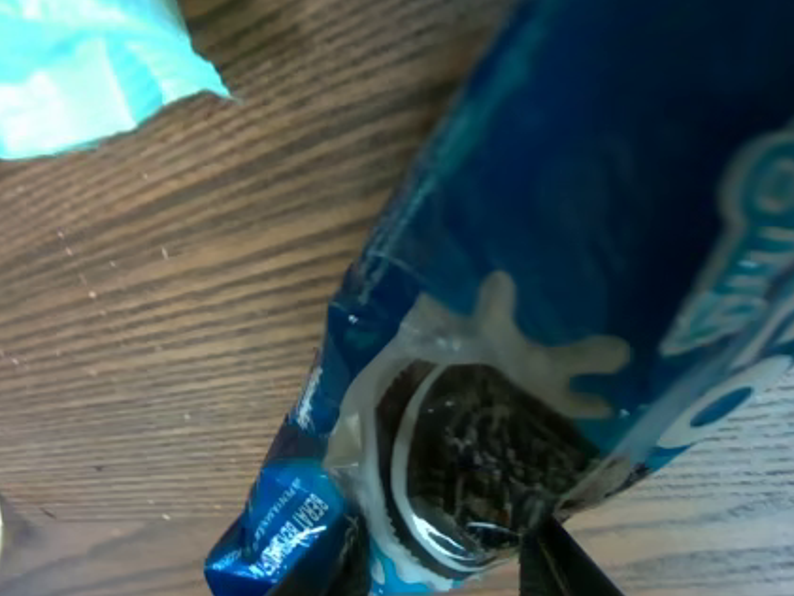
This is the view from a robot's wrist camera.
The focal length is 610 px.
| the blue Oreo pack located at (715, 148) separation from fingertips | 68 mm |
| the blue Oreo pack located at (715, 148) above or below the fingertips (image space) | above |
